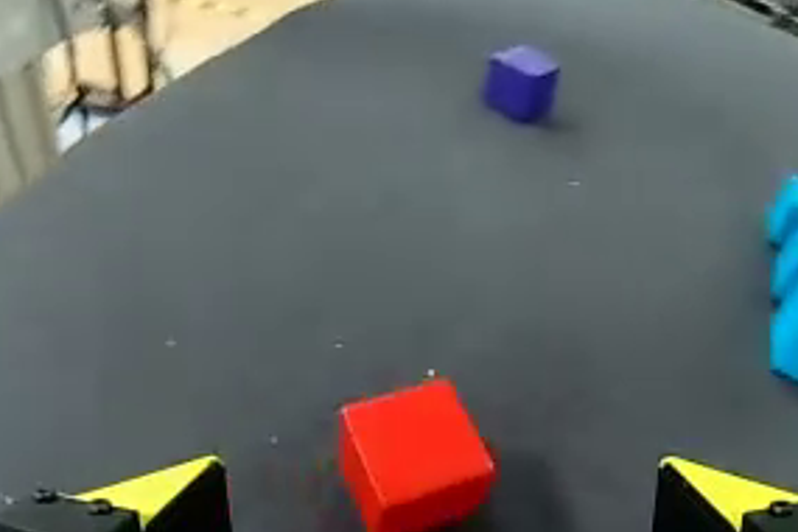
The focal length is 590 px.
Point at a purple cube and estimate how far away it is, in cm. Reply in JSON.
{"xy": [522, 77], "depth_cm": 30.6}
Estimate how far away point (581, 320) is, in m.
0.219
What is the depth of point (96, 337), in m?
0.174
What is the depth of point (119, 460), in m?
0.146
